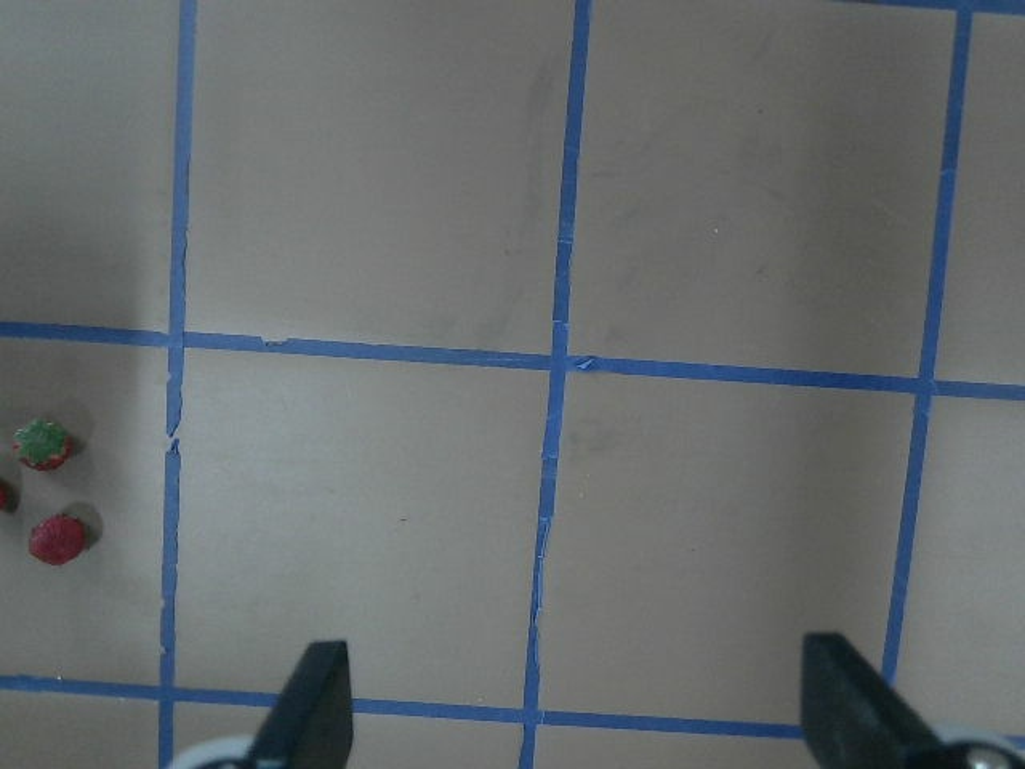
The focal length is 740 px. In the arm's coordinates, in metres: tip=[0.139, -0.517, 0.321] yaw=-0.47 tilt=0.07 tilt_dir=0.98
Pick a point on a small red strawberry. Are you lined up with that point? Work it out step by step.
Small red strawberry: pixel (58, 537)
Where the gripper would land: (535, 459)
Gap right in the picture: about -0.301 m
Gap up in the picture: about -0.041 m
Picture right, in the arm's axes = (cos(yaw), sin(yaw)) = (cos(-0.47), sin(-0.47)) = (0.892, -0.453)
Picture up, in the arm's axes = (-sin(yaw), cos(yaw)) = (0.453, 0.892)
Move = gap right * picture right + gap up * picture up = -0.301 * (0.892, -0.453) + (-0.041) * (0.453, 0.892) = (-0.287, 0.100) m
New position = tip + move = (0.139, -0.517) + (-0.287, 0.100) = (-0.148, -0.417) m
Distance to move = sqrt((-0.287)^2 + 0.100^2) = 0.304 m
Lined up (within 0.02 m)? 0.304 >= 0.02, so no
